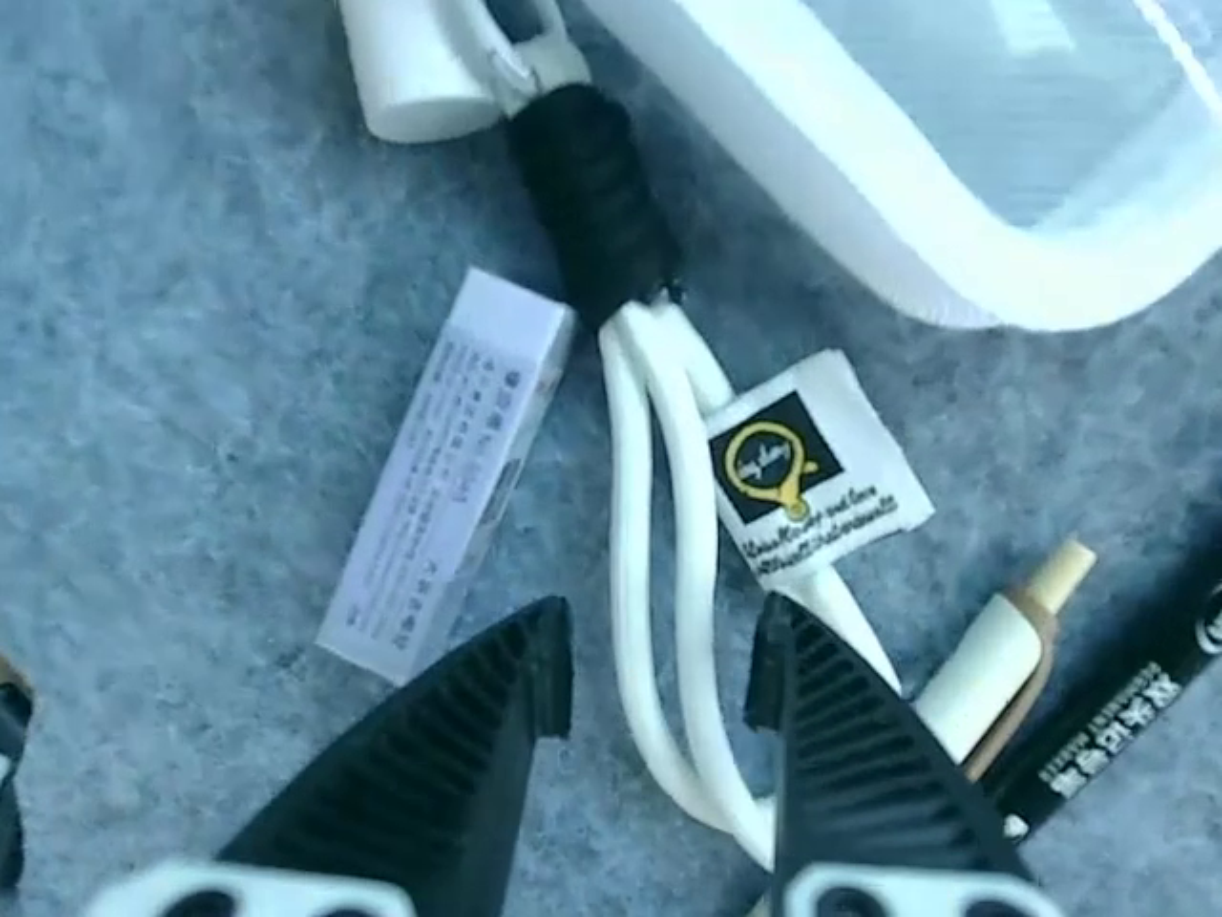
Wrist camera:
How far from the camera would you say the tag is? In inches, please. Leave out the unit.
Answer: 5.0
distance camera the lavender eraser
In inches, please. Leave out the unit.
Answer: 4.8
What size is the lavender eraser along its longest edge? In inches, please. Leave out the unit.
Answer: 2.3
